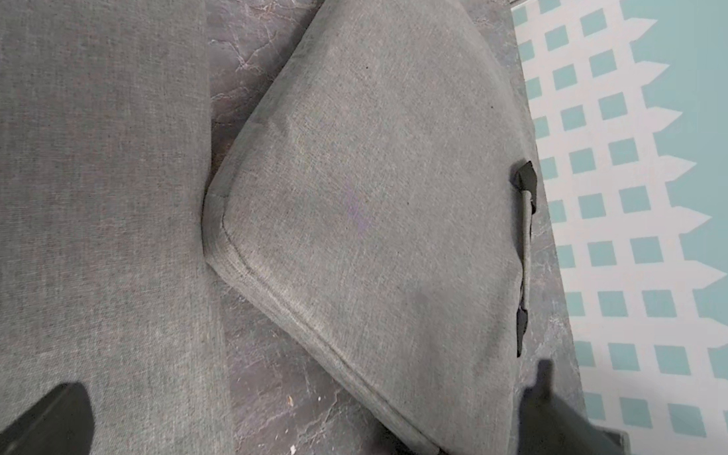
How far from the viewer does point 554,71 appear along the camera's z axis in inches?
27.54

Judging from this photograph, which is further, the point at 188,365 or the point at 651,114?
the point at 651,114

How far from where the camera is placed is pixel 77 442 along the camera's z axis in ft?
0.316

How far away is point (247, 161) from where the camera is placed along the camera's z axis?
0.231 metres

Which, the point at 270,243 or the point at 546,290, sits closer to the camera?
the point at 270,243

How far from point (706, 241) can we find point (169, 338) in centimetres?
62.3

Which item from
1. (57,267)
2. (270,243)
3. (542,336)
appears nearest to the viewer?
(57,267)

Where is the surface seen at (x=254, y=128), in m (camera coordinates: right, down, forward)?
(-0.064, -0.054, 0.246)

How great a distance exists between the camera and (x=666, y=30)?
0.611 metres

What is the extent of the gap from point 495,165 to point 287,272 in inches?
11.40

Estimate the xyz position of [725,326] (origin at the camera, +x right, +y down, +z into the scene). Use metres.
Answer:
(0.394, 0.096, 0.582)

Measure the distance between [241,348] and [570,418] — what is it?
0.673 feet

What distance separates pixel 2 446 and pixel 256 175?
0.562ft

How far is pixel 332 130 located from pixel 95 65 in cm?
14.7

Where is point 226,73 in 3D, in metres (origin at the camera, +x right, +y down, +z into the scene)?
(-0.091, -0.095, 0.274)

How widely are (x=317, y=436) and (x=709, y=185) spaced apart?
546mm

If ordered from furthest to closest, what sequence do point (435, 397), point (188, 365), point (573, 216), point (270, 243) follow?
point (573, 216) → point (435, 397) → point (270, 243) → point (188, 365)

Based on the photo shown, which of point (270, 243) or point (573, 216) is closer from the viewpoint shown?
point (270, 243)

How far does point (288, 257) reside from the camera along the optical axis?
0.242m

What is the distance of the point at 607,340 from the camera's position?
0.660m

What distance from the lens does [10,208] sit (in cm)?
14.7

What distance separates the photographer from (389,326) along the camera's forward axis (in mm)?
309

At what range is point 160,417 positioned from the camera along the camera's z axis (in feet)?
0.609
